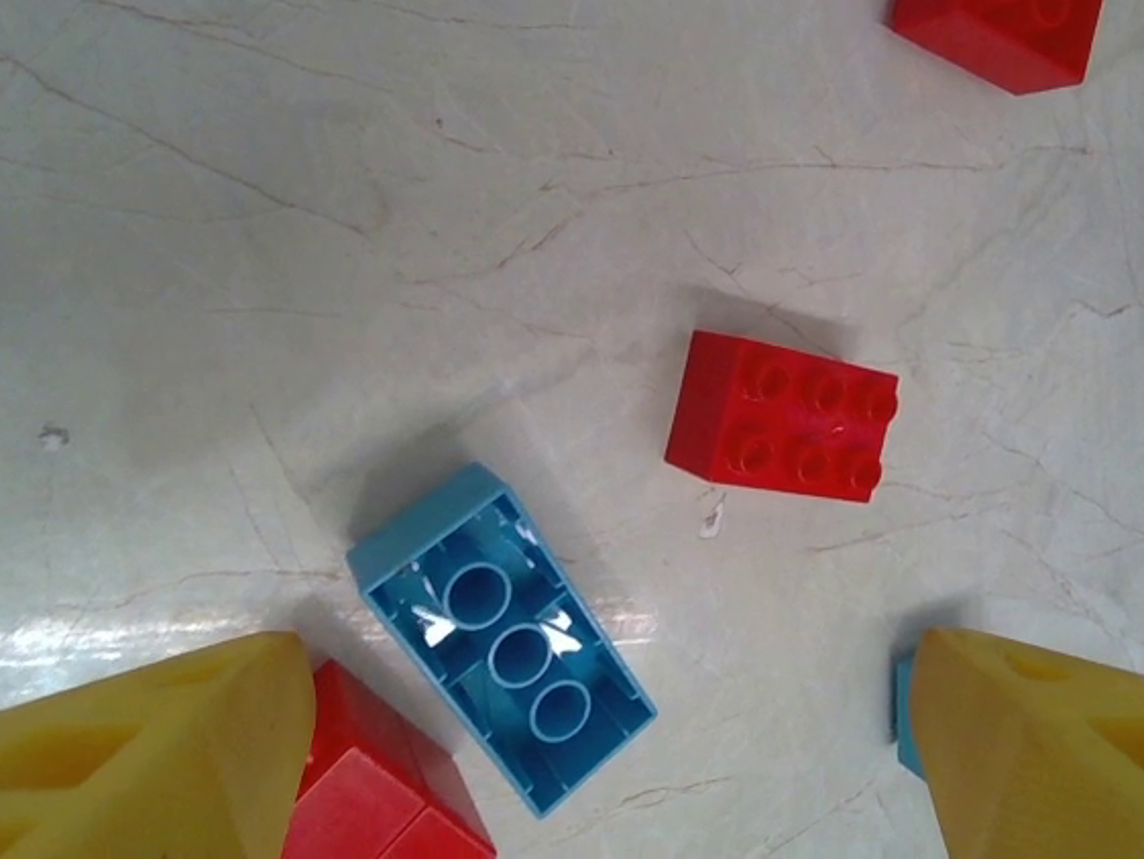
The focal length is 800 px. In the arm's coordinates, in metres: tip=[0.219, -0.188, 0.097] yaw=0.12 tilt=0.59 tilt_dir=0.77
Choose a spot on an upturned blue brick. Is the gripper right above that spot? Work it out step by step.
Upturned blue brick: at (503, 638)
Spot straight below the gripper: (450, 533)
Error right in the picture ≈ 0.011 m
Error up in the picture ≈ -0.024 m
Picture right, in the arm's axes = (cos(yaw), sin(yaw)) = (cos(0.12), sin(0.12)) = (0.993, 0.120)
Picture up, in the arm's axes = (-sin(yaw), cos(yaw)) = (-0.120, 0.993)
Move = error right × picture right + error up × picture up = 0.011 × (0.993, 0.120) + (-0.024) × (-0.120, 0.993) = (0.014, -0.023) m
Target = tip + move = (0.219, -0.188) + (0.014, -0.023) = (0.233, -0.211) m
Distance to move = √(0.014² + (-0.023)²) = 0.027 m
Lined up (within 0.02 m)? 0.027 ≥ 0.02, so no
